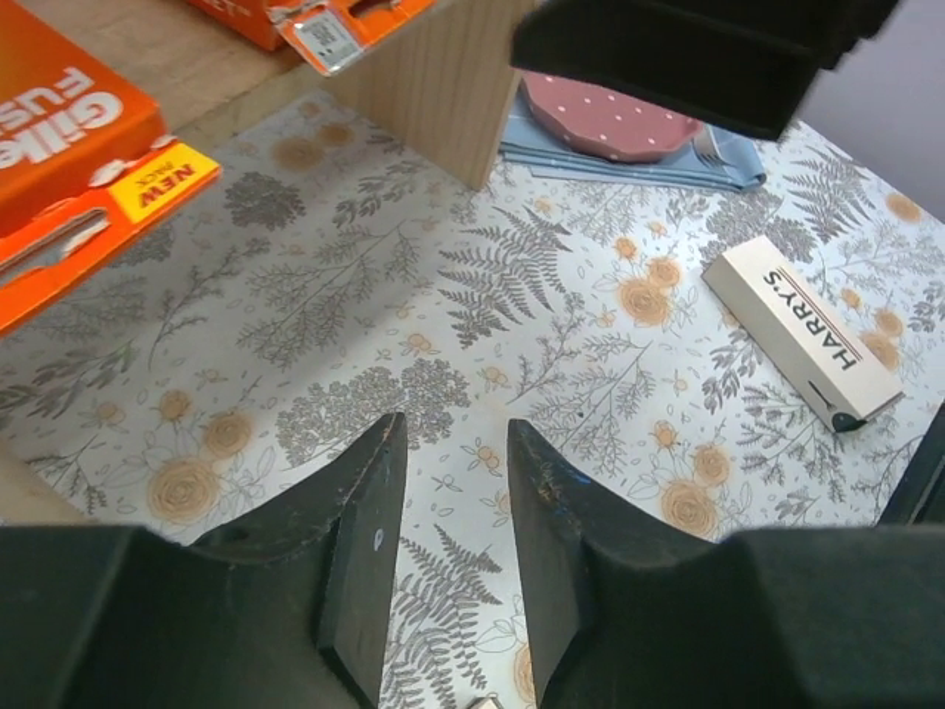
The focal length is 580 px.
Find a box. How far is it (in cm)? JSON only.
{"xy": [799, 331], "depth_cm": 45.0}
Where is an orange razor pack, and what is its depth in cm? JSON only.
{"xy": [330, 30], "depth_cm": 21.4}
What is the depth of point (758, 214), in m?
0.561
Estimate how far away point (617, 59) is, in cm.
16.3
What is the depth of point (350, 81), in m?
0.501
